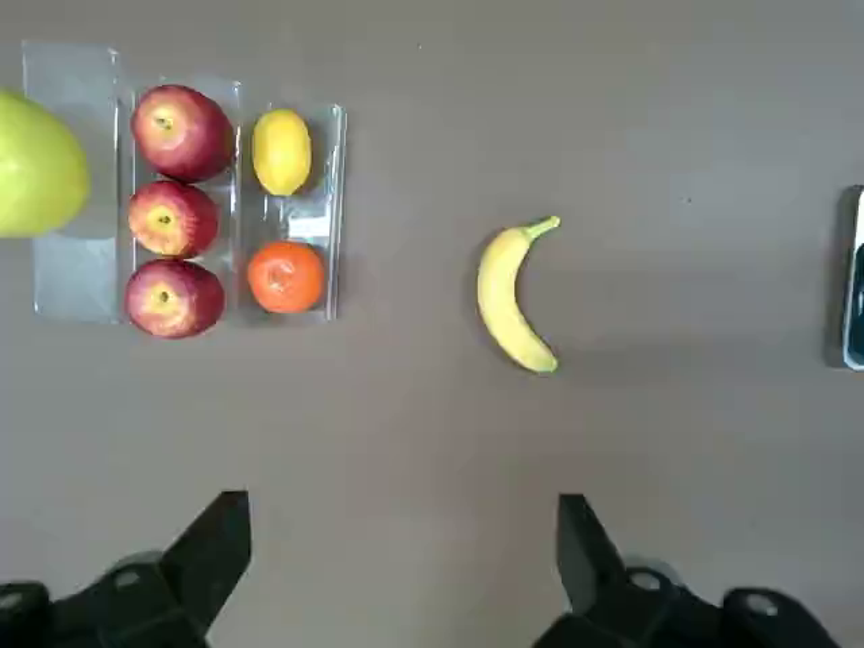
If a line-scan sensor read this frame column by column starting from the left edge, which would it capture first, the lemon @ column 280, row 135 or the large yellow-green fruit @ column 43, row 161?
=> the large yellow-green fruit
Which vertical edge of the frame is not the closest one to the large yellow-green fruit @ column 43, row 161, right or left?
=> right
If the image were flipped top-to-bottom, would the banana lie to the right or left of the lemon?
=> right
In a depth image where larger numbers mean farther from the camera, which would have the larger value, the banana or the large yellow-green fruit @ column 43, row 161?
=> the banana
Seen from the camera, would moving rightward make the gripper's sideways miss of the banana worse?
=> no
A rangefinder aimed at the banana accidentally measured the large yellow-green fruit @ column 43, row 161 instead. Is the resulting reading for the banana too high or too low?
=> too low
